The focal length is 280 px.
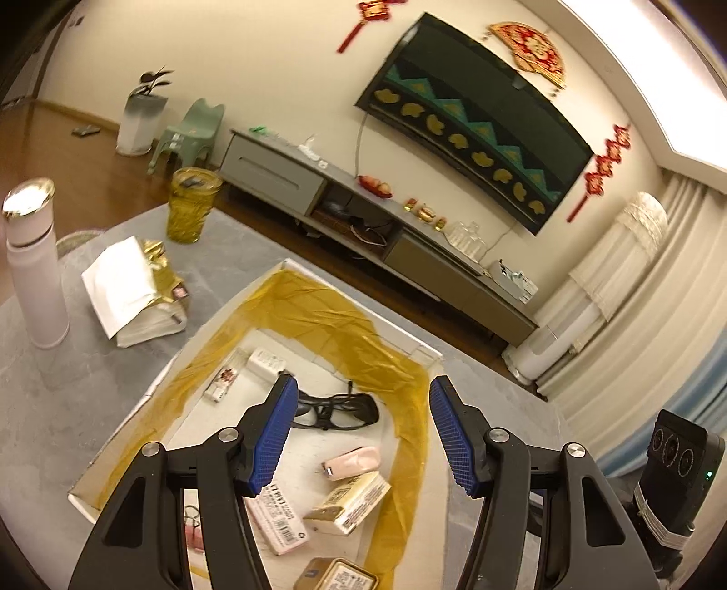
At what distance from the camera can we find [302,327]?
34.0 cm

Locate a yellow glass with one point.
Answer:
(191, 204)

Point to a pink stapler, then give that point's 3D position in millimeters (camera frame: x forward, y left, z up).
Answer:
[351, 460], at (266, 12, -164)

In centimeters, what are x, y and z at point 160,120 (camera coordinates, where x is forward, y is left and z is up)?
(133.0, 153.9, 141.8)

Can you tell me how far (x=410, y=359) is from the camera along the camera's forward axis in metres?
0.34

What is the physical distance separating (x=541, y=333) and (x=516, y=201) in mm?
932

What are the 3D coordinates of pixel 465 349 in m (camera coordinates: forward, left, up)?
(1.695, -0.654, -0.274)

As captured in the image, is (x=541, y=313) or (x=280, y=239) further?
(x=541, y=313)

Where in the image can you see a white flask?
(34,263)

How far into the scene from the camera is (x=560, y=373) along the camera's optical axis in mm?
1699

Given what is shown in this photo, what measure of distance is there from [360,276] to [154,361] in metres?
1.45

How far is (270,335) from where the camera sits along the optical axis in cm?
35.1

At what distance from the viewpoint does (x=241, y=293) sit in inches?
9.09

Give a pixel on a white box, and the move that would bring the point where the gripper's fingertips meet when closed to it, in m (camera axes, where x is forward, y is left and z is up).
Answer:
[363,313], offset (0.185, -0.001, 0.028)

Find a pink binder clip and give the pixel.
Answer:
(193, 533)

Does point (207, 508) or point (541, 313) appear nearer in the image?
point (207, 508)

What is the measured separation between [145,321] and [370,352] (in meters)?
0.27

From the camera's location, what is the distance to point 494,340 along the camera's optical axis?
199.6 cm

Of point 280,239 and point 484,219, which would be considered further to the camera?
point 484,219

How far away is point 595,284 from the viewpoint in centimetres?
138.5

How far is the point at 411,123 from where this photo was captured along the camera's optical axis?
1.31 metres

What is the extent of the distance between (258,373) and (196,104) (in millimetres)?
1888
